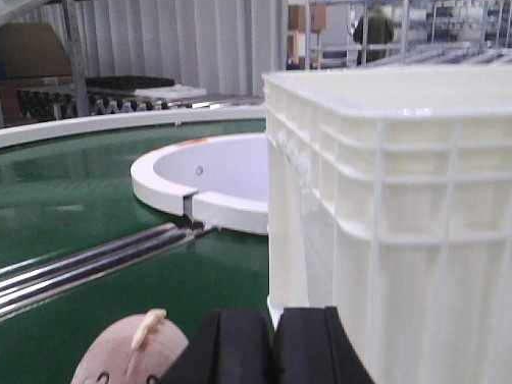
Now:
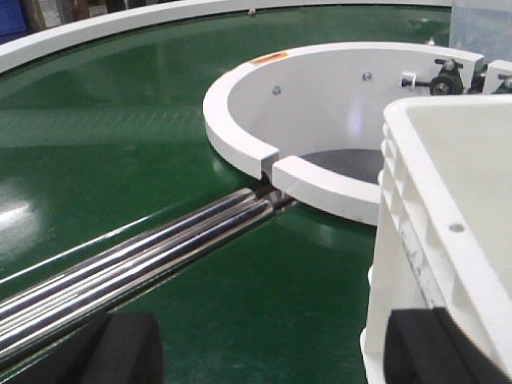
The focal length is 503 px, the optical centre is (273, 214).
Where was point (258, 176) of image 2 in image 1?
[180, 213]
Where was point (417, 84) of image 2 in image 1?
hidden
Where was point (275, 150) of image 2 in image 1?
[195, 189]
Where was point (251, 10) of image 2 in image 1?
[177, 123]
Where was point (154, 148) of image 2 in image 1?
[83, 204]
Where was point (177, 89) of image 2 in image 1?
[108, 169]
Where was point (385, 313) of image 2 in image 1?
[282, 253]
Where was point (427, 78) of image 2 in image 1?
hidden
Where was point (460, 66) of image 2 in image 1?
hidden
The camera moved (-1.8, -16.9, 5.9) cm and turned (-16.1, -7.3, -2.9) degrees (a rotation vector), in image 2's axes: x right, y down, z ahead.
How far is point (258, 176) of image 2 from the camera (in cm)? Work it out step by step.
Same point in image 1: (180, 213)
Lens distortion: small
With the camera's turn undone = (180, 213) rotated by (16.1, 7.3, 2.9) degrees = (247, 65)
Shift in y = 65 − 176 = -111 px
Pixels from centre = 65 − 214 = -149 px
Depth = (focal length × move down − pixels from centre × move ahead) ÷ shift = (503 × (-16.9) − (-149) × 5.9) ÷ (-111) = (-8500.7 − (-879.1)) ÷ (-111) = -7621.6 ÷ (-111) = 68.7 cm
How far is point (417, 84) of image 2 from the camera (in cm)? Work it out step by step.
Same point in image 1: hidden, so can't triangulate
Depth by eye ≈ 102.7 cm
